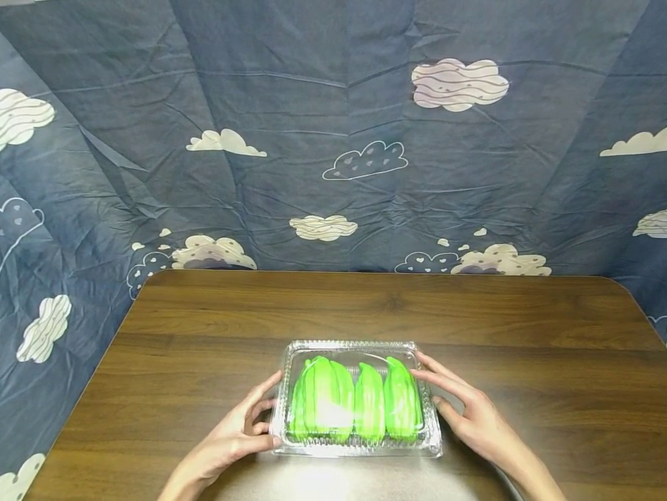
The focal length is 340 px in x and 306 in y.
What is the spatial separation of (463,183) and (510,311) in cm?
29.1

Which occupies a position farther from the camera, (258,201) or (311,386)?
(258,201)

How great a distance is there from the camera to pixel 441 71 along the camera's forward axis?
427 millimetres

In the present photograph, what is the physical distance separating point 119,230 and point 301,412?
0.484 metres

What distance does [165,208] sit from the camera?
24.50 inches

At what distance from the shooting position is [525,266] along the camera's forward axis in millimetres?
668

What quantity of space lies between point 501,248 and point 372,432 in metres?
0.430

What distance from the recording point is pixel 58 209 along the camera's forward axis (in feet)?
1.681

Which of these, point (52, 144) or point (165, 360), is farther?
point (165, 360)

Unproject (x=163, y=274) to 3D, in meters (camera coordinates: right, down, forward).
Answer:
(-0.371, 0.059, 0.728)

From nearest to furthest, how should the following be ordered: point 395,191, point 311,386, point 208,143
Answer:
point 311,386 < point 208,143 < point 395,191

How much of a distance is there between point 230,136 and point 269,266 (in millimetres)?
317

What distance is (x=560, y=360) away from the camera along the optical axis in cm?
57.2

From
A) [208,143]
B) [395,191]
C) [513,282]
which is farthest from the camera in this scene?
[513,282]

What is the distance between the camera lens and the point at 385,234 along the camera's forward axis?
2.175ft

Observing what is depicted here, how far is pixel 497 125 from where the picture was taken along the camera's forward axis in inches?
18.35

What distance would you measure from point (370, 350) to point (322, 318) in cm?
15.3

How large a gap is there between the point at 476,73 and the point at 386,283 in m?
0.427

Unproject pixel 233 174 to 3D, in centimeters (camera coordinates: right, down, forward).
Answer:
(-17.0, -14.4, 57.0)

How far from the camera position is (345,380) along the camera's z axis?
1.671 feet

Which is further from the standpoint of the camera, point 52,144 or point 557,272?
point 557,272

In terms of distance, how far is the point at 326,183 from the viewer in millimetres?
541

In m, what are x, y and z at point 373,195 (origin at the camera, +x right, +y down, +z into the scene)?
(0.069, -0.105, 0.577)
